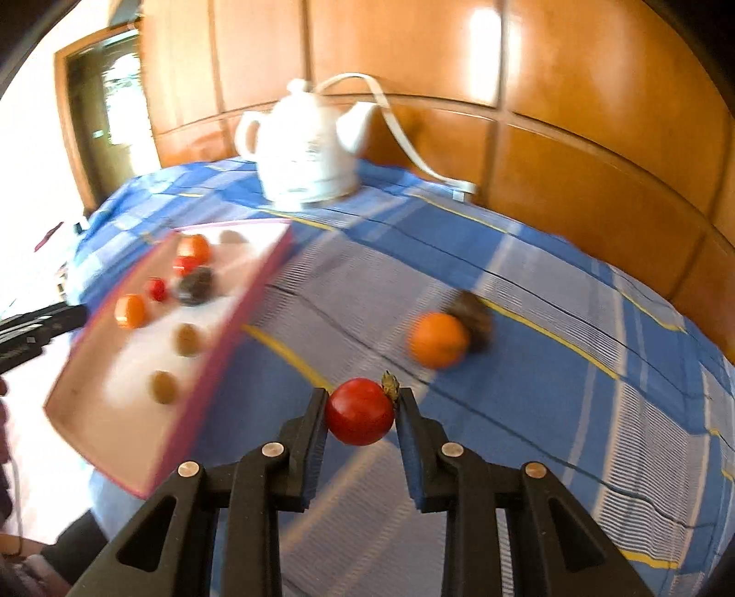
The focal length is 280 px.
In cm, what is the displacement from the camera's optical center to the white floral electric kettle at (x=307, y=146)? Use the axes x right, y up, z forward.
(-7.1, 22.7, 31.3)

